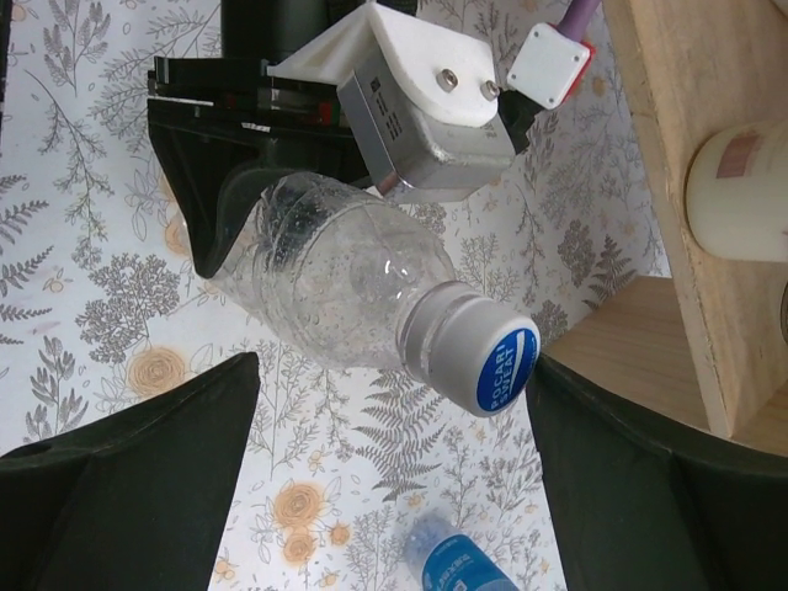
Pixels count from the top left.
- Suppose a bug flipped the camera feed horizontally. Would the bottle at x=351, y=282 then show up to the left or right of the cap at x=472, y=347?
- right
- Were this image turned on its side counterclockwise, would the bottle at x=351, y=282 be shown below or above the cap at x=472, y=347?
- below
